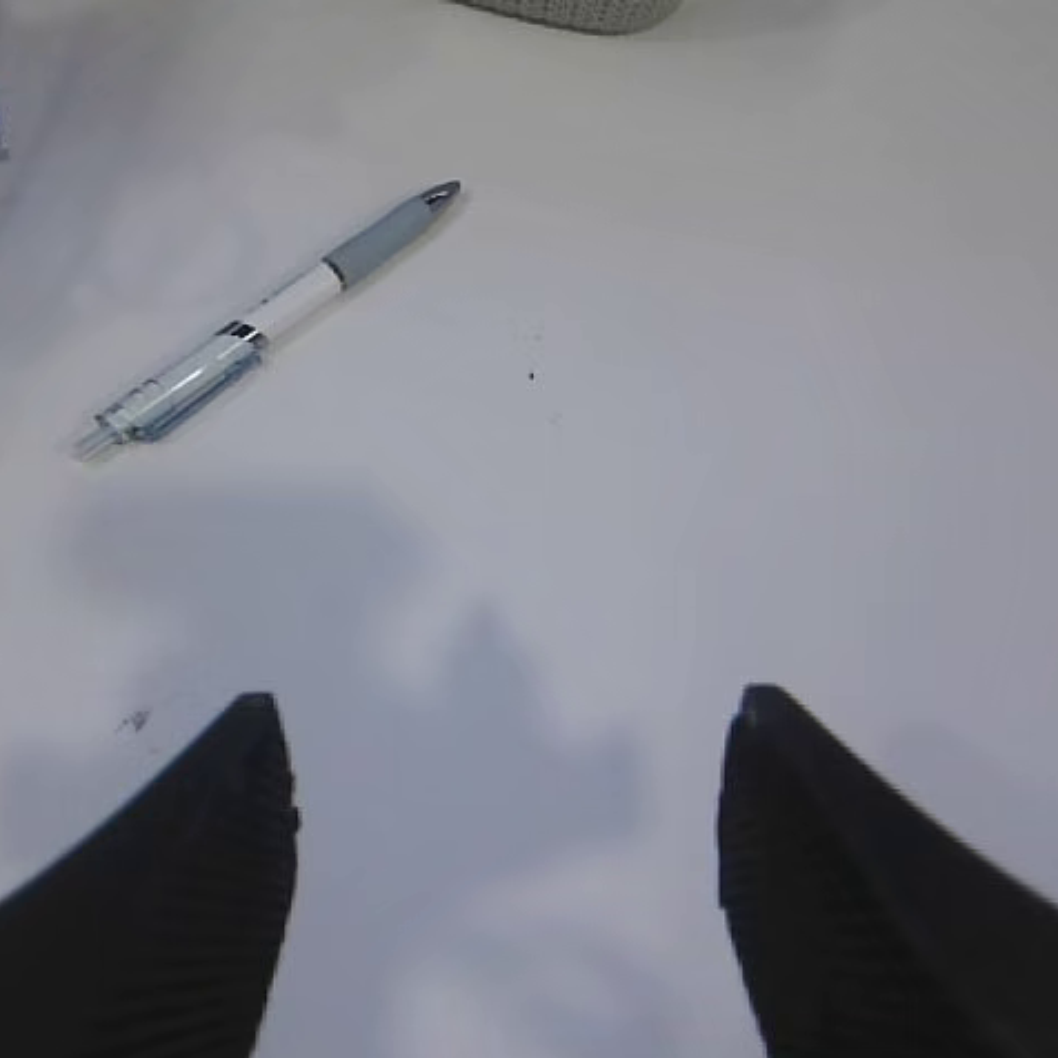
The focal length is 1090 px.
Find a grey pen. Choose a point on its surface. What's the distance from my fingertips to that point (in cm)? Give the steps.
Where the fingertips would meet: at (501, 718), depth ≈ 12.1 cm
Grey pen: at (176, 394), depth ≈ 31.7 cm
Ahead = object depth − fingertip depth = 31.7 − 12.1 = 19.6 cm
Right of the fingertips ≈ -9.6 cm
Down from the fingertips ≈ -5.3 cm
Total distance = √(ahead² + right² + down²) = √(19.6² + (-9.6)² + (-5.3)²) = 22.5 cm
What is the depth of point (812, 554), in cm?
32.5
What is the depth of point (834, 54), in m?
0.406
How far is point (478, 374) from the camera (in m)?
0.339
